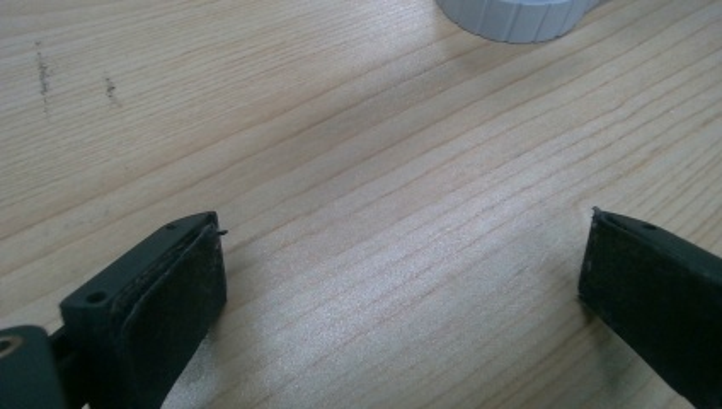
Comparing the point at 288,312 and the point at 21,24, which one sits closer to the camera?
the point at 288,312

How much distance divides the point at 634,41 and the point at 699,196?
2.55 inches

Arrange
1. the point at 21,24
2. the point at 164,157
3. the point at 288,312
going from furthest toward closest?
the point at 21,24 > the point at 164,157 > the point at 288,312

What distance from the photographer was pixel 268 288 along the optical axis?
9.6 centimetres

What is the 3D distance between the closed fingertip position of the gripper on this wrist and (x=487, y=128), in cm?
4.5

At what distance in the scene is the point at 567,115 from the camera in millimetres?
120

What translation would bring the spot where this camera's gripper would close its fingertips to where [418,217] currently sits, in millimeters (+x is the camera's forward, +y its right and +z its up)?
(-9, 6, 4)

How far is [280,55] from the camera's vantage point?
13.4 cm

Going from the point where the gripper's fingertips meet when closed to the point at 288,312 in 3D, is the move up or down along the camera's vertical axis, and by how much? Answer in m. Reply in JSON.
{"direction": "down", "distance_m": 0.020}

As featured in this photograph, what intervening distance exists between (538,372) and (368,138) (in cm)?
7.8

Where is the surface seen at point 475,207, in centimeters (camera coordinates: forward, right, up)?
(10.6, 3.3, -0.1)

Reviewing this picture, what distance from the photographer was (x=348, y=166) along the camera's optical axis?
0.370 ft

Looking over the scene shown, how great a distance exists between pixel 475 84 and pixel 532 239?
58 millimetres

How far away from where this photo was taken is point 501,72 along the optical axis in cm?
12.9

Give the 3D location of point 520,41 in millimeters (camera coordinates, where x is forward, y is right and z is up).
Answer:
(135, 58, 60)

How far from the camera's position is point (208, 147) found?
11.7cm

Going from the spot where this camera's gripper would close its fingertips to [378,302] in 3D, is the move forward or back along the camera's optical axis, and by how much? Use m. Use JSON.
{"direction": "back", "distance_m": 0.019}

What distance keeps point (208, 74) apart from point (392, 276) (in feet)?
0.316

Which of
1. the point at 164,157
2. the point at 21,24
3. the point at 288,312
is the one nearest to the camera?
the point at 288,312

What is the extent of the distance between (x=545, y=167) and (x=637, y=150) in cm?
3.1

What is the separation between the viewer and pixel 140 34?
14.0cm

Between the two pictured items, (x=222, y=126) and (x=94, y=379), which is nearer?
(x=94, y=379)

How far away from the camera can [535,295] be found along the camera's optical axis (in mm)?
94

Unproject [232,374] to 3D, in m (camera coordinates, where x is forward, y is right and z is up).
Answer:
(0.087, -0.031, -0.040)

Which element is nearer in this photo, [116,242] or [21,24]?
[116,242]

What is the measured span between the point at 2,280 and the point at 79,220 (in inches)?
0.89

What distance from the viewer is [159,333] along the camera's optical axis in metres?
0.063
